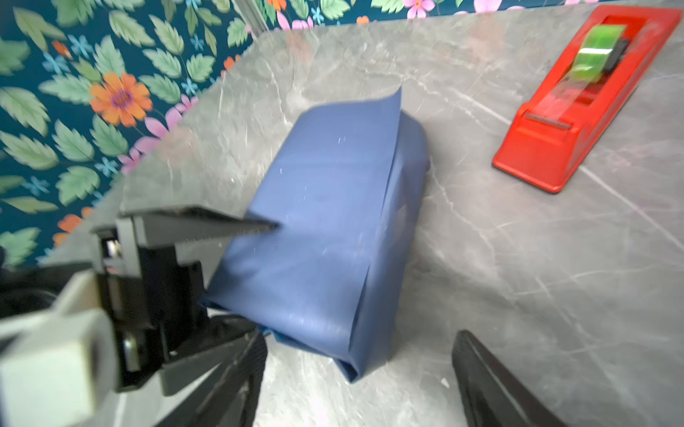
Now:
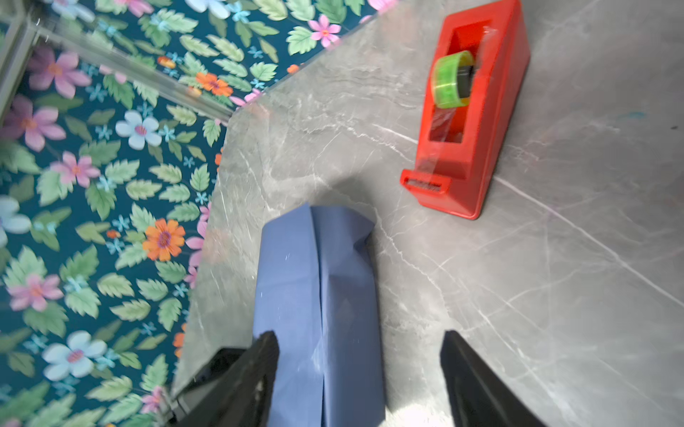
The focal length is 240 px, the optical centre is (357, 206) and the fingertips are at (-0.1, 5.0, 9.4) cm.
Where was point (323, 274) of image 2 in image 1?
[396, 163]
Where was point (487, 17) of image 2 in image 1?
[643, 17]
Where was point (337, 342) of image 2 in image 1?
[388, 242]
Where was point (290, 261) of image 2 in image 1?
[347, 144]
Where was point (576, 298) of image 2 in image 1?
[651, 290]
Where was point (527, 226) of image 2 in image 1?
[607, 215]
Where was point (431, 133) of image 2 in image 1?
[554, 92]
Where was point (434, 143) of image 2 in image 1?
[559, 100]
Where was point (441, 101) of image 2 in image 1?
[579, 66]
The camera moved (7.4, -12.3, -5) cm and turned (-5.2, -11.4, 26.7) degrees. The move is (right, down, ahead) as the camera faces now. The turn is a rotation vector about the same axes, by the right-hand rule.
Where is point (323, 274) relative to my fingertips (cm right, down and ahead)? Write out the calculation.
In image 1: (396, 163)
Lens distortion: small
Without the rotation = (396, 163) rotated by (5.2, 11.4, -26.7) degrees = (416, 113)
Shift in y = 113 − 274 = -161 px
Pixels from centre = 113 − 206 = -93 px
Depth = (focal length × move down − pixels from centre × move ahead) / shift = (240 × (-12.3) − (-93) × (-5)) / (-161) = (-2952 − 465) / (-161) = -3417 / (-161) = 21.2 cm
Right of the camera ≈ -3.0 cm
Down from the camera ≈ 5.6 cm
Offset = (right, down, depth) − fingertips = (-3.0, 5.6, 21.2) − (-0.1, 5.0, 9.4) = (-2.9, 0.6, 11.8) cm
Is that point where the fingertips would close? no
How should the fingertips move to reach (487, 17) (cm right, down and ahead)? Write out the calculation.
In image 1: (643, 17)
Lens distortion: small
Without the rotation = (643, 17) rotated by (5.2, 11.4, -26.7) degrees = (653, -263)
Shift in y = -263 − 17 = -280 px
Pixels from centre = -263 − 206 = -469 px
Depth = (focal length × move down − pixels from centre × move ahead) / shift = (240 × (-12.3) − (-469) × (-5)) / (-280) = (-2952 − 2345) / (-280) = -5297 / (-280) = 18.9 cm
Right of the camera ≈ 10.2 cm
Down from the camera ≈ -14.1 cm
Offset = (right, down, depth) − fingertips = (10.2, -14.1, 18.9) − (-0.1, 5.0, 9.4) = (10.3, -19.1, 9.5) cm
Is that point where the fingertips would close? no
